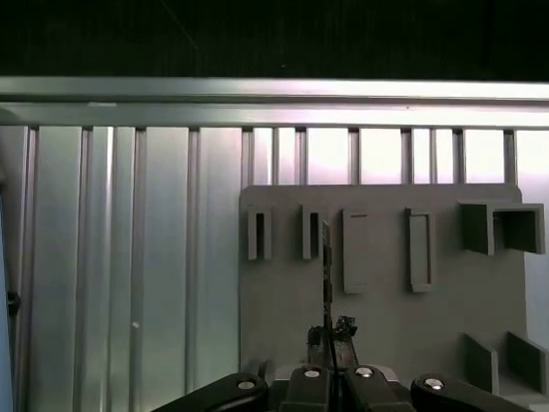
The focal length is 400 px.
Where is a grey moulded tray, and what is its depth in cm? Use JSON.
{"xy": [427, 272], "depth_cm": 27.7}
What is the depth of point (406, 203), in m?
0.29
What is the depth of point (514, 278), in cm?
28.8
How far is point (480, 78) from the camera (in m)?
1.16
